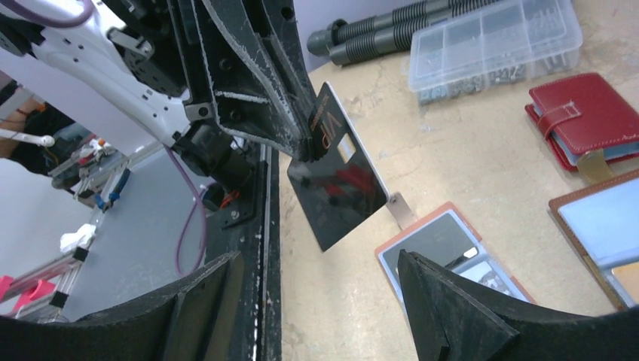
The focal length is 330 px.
### lateral offset of the light blue card located at [600, 217] from the gripper fingers?
right by 23.7 cm

### How far to the side of the end effector does the red wallet lie?
right by 25.3 cm

### By how much should the gripper move forward to bring its tips level with the black card located at [338, 186]?
1.5 cm

